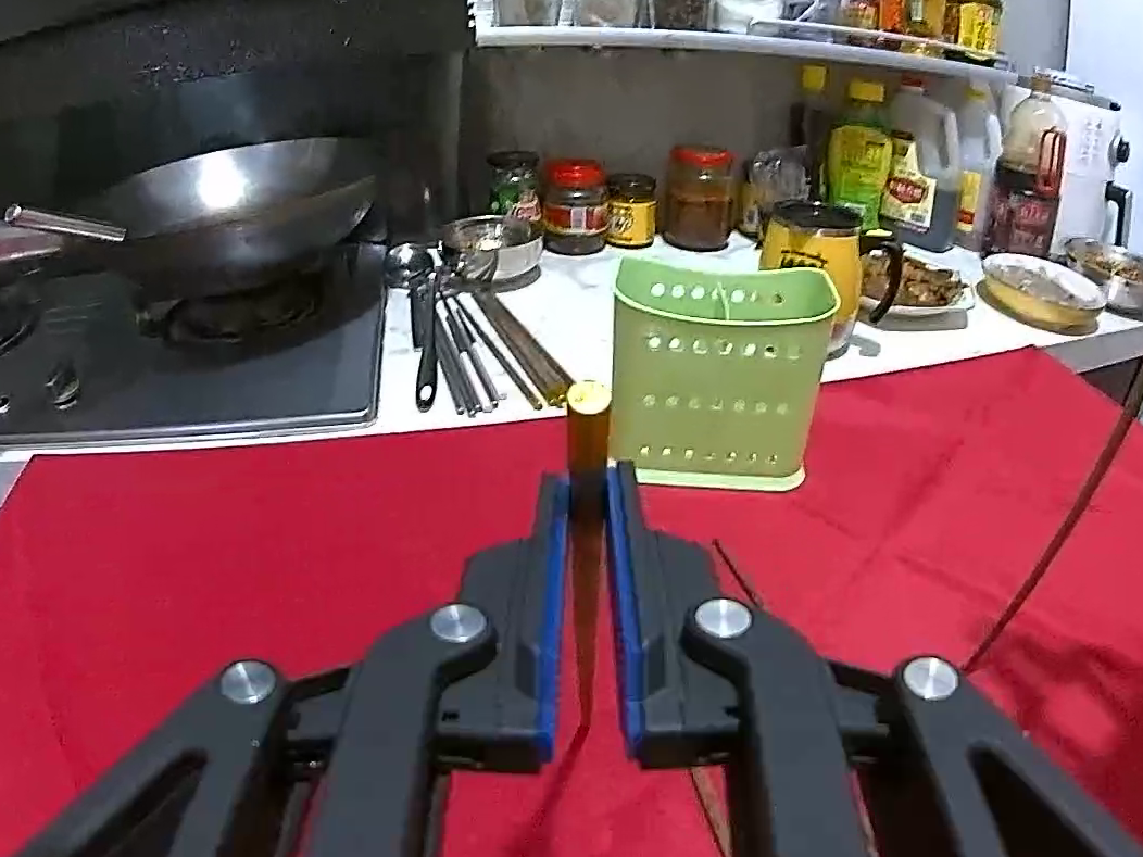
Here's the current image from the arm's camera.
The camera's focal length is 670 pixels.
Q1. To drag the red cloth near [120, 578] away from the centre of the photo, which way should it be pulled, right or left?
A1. left

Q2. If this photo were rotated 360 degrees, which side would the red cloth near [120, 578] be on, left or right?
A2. left

